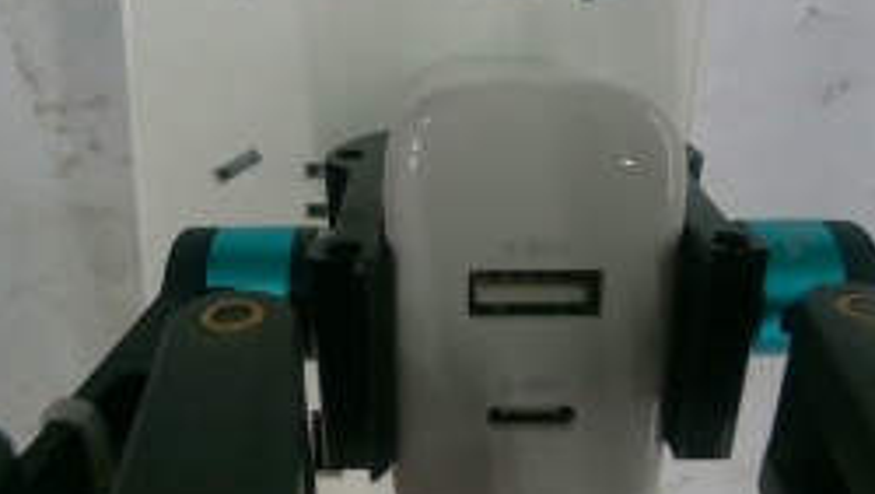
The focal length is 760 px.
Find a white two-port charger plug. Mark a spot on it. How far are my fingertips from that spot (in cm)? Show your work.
Where the fingertips would meet: pixel (503, 292), depth: about 11.2 cm
White two-port charger plug: pixel (533, 183), depth: about 8.7 cm
Forward = object depth - fingertip depth = 8.7 - 11.2 = -2.5 cm
Right of the fingertips: about 0.2 cm
Down from the fingertips: about -1.4 cm
Straight-line distance = sqrt(forward^2 + right^2 + down^2) = sqrt((-2.5)^2 + 0.2^2 + (-1.4)^2) = 2.9 cm
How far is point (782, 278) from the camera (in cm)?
8.9
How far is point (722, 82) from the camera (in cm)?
14.1
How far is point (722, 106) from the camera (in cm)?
14.3
